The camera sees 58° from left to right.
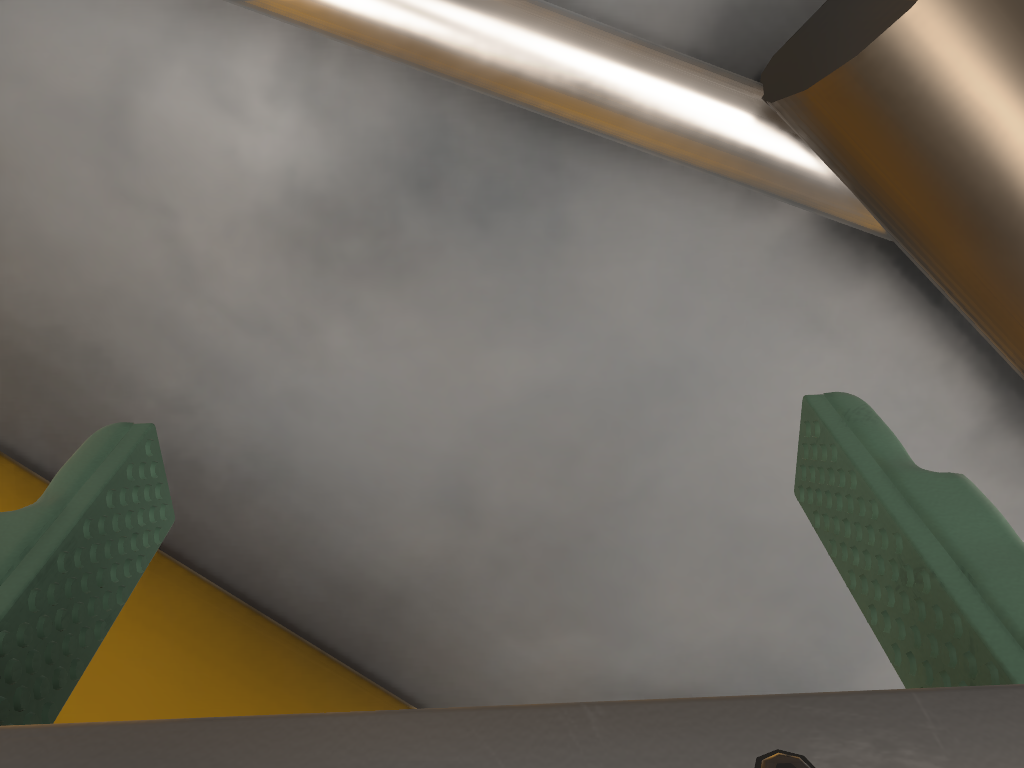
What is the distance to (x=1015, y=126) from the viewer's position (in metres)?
0.172

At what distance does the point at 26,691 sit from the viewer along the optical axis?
114 mm

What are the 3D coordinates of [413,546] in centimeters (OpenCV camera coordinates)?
(-2.8, 4.6, 26.2)

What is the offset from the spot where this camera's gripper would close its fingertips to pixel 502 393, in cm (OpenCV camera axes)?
(0.3, -1.1, 8.0)

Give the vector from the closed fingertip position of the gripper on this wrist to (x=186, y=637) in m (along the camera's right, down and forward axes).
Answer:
(-0.079, 0.052, 0.076)

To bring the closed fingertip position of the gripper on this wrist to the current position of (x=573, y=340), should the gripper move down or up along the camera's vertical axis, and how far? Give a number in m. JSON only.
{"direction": "up", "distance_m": 0.024}

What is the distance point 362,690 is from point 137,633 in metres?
0.070

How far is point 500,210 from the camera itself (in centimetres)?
22.4

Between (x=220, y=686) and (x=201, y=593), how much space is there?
3.0 centimetres

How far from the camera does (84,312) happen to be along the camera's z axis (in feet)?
0.762

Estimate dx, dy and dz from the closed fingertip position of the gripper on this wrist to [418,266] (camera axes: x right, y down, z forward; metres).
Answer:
(-0.018, -0.042, 0.066)

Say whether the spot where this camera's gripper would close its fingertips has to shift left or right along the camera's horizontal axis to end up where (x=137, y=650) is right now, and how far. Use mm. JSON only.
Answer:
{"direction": "left", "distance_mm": 86}

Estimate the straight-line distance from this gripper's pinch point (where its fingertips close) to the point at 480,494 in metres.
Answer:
0.094

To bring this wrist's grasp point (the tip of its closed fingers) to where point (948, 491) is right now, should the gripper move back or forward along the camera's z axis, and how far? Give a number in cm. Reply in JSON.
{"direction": "back", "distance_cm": 3.7}

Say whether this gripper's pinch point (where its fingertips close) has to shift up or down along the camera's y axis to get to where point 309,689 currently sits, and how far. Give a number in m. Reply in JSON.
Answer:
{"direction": "down", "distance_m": 0.071}

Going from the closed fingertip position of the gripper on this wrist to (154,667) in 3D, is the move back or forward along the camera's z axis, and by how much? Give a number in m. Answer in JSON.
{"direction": "forward", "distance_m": 0.062}

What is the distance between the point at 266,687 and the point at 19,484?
0.083m

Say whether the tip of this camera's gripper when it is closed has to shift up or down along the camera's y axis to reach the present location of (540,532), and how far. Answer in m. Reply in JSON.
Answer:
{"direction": "down", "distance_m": 0.029}

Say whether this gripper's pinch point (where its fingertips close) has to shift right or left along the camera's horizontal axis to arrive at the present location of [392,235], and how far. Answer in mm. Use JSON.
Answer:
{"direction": "left", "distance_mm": 24}

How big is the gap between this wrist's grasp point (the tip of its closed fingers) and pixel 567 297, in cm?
8.0
